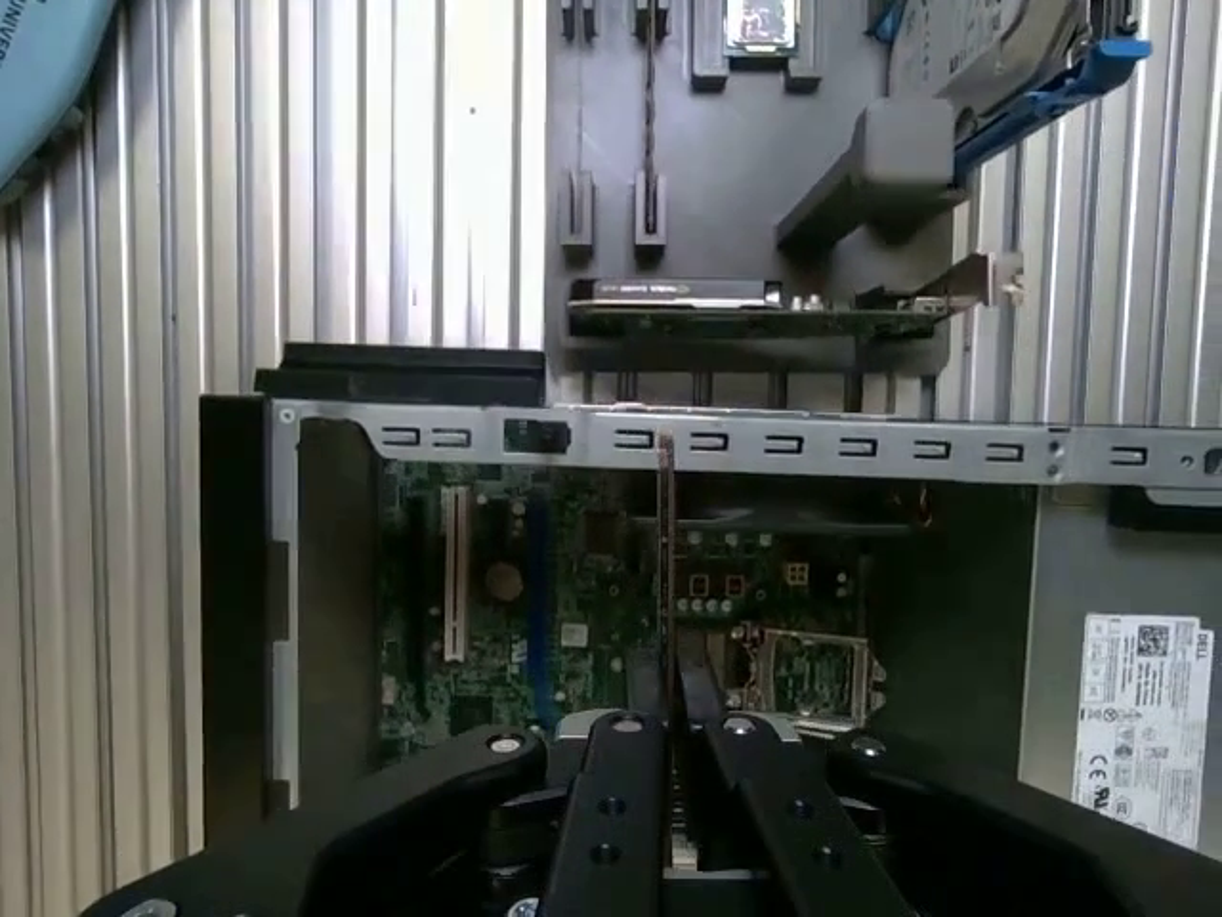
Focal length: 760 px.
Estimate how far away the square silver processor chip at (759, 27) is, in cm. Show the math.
True size ~ 3.3 cm
Endpoints: (726, 27), (795, 27)
Size in the image = 795 - 726 = 69 px
Depth = focal length * true size / size in the image = 760 * 3.3 / 69 = 36.3 cm
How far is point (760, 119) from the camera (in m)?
0.373
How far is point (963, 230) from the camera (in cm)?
38.7
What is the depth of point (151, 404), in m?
0.389
